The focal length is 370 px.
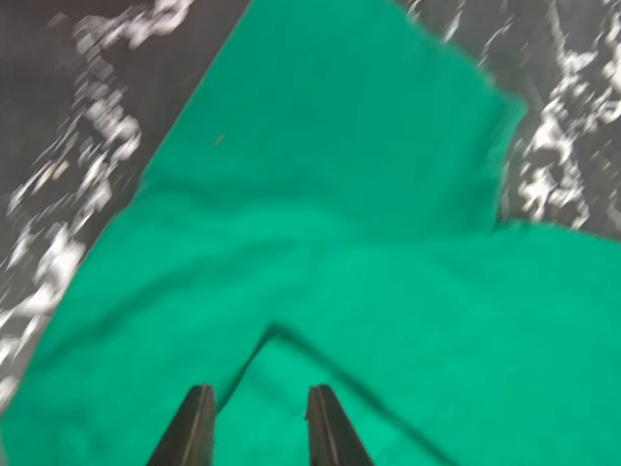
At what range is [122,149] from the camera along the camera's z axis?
0.18 meters

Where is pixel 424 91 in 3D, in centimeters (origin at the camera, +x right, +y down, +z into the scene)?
(6.6, -8.0, 22.2)

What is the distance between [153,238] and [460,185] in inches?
7.15

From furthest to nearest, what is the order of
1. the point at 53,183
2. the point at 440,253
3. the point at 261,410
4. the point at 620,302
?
1. the point at 620,302
2. the point at 440,253
3. the point at 261,410
4. the point at 53,183

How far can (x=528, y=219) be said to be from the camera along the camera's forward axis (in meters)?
0.25

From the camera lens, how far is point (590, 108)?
0.25 m

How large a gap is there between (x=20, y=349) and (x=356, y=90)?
0.22m

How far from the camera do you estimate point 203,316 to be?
0.647 ft

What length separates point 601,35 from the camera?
25.2 centimetres

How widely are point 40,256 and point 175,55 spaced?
0.403ft

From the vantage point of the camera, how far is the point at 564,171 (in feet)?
0.82

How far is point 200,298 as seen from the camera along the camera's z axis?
0.644 feet

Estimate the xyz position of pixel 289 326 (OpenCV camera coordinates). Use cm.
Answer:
(-1.3, 4.8, 21.1)

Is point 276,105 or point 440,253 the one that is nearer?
point 276,105

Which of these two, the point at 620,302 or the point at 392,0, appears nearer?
the point at 392,0

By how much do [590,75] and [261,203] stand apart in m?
0.23

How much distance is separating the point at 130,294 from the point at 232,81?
12.1 centimetres

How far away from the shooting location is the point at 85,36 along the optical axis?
0.569 ft

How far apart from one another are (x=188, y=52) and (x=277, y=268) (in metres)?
0.12

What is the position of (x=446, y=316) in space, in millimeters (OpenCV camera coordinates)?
(78, 45, 234)

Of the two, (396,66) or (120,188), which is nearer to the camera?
(120,188)

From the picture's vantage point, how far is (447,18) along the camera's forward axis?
0.738ft

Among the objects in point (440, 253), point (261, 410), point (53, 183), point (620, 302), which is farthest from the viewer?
point (620, 302)
